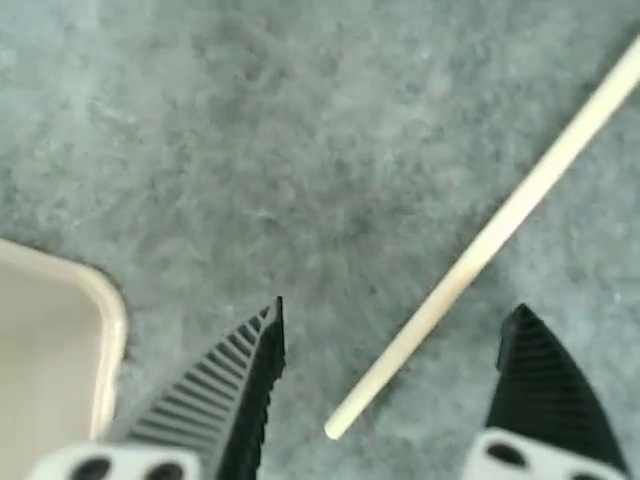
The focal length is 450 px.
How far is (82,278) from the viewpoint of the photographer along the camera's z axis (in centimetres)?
14.3

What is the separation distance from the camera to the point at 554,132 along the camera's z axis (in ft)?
0.361

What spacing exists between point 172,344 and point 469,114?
0.367 feet

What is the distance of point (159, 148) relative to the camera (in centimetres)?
13.7

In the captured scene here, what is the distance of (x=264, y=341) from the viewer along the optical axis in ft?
0.359

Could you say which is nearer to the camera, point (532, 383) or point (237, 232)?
point (532, 383)

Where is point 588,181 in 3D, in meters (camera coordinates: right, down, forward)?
(0.065, -0.015, 0.110)

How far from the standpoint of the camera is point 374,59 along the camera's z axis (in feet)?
0.389

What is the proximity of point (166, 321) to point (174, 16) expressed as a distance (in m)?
0.092

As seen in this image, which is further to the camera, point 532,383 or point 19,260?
point 19,260

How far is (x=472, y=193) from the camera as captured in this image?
0.384ft

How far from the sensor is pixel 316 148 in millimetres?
126

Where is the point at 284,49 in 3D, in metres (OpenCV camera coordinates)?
(-0.009, -0.053, 0.124)

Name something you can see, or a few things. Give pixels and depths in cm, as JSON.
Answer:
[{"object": "basket", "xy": [60, 341], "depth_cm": 14.8}, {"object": "chopstick", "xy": [480, 251], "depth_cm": 11.7}]

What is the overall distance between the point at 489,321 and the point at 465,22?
0.076 meters

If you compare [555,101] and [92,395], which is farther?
[92,395]

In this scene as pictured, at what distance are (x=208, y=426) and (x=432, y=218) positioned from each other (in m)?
0.074

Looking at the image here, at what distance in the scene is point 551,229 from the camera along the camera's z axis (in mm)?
114
